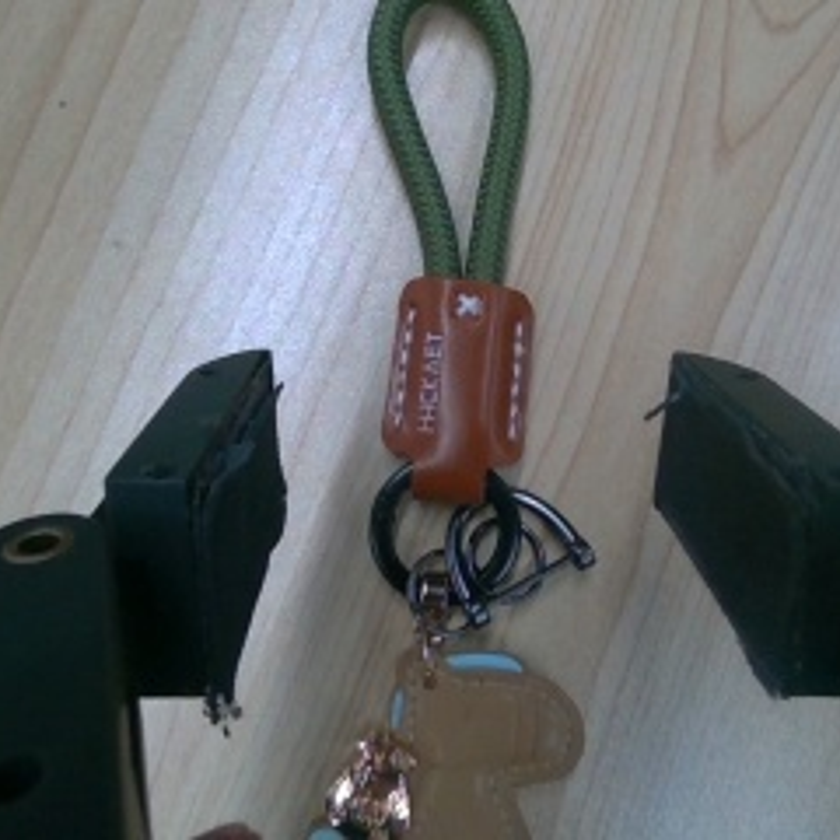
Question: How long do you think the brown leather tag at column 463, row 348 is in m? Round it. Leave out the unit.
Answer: 0.04

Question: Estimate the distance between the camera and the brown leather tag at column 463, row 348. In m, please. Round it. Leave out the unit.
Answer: 0.14

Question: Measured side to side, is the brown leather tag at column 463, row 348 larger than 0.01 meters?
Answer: yes

